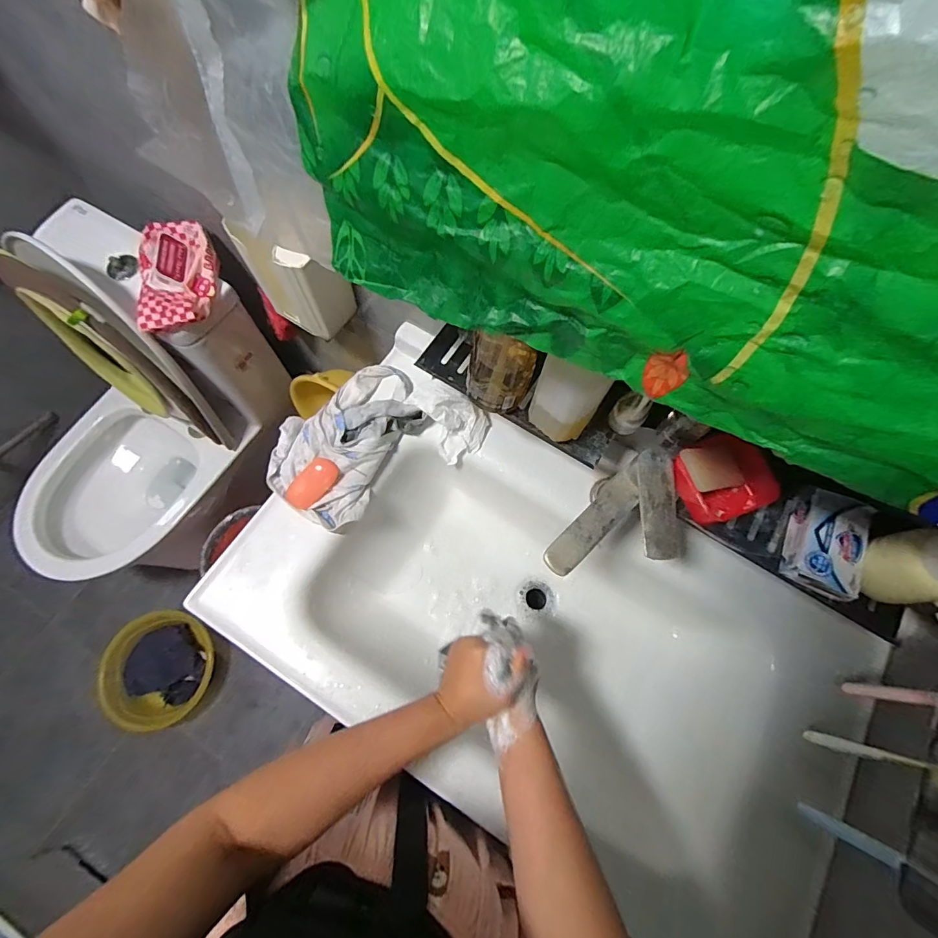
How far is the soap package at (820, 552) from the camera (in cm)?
45.0
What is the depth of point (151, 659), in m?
1.152
